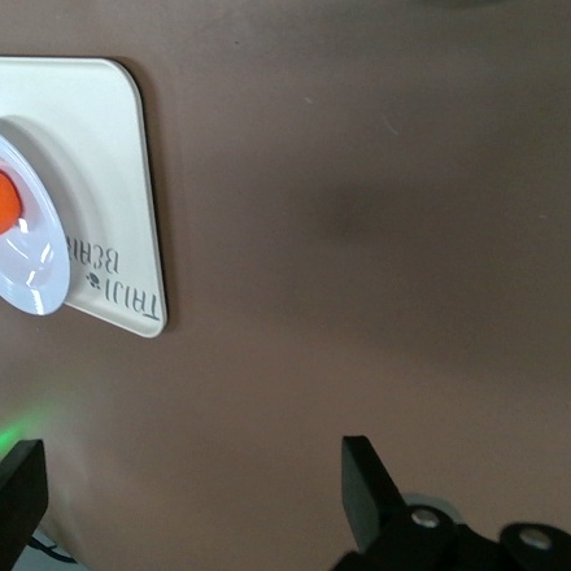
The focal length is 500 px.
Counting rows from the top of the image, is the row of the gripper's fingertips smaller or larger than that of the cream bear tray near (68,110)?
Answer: larger
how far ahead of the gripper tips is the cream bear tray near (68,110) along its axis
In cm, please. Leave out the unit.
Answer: 31.2
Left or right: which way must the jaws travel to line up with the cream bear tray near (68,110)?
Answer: left
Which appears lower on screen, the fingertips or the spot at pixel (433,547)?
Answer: the spot at pixel (433,547)
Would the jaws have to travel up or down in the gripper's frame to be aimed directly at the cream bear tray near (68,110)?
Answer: up
